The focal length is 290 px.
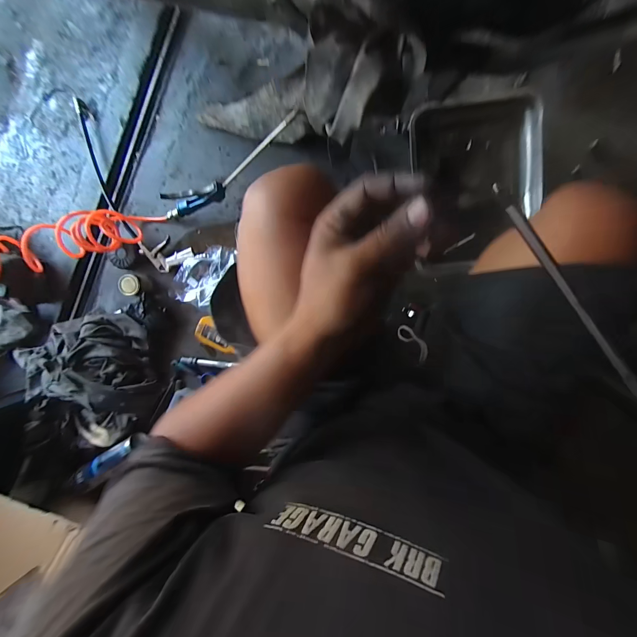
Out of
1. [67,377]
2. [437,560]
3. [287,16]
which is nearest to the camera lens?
[437,560]

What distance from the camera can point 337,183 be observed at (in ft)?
2.135

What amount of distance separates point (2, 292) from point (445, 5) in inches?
38.28

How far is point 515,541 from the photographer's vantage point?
0.707ft

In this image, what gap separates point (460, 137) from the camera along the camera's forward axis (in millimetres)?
616

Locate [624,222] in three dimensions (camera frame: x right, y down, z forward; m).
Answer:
(0.281, -0.088, 0.267)

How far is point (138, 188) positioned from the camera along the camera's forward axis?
691 millimetres

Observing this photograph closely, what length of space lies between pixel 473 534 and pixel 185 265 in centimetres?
68.3

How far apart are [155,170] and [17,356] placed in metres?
0.583

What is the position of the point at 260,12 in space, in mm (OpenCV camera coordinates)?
(-83, -439, 418)

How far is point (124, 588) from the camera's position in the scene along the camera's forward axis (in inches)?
5.45

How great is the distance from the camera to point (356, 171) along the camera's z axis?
640mm

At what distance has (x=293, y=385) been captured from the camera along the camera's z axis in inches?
9.68

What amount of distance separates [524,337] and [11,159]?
1.150 metres

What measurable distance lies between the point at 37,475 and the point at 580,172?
4.594 ft

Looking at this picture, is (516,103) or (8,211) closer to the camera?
(516,103)

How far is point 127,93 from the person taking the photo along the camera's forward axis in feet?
2.245

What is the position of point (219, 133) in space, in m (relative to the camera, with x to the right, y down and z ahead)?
(-0.223, -0.416, 0.655)

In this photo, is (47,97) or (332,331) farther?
(47,97)

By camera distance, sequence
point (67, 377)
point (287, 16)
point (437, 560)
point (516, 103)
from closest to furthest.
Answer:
point (437, 560) < point (287, 16) < point (516, 103) < point (67, 377)

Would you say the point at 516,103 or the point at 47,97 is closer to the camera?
the point at 516,103

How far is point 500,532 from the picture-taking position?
0.727 feet

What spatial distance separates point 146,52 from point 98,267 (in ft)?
1.672
